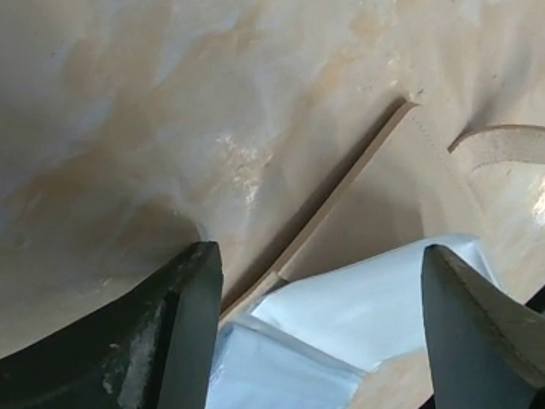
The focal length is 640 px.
Check whether point 413,159 lies at a greater depth than point 288,62.
yes
am i right that point 273,288 is further from camera than point 328,394
no
Check: point 51,283 nearer than 80 millimetres to camera?
no
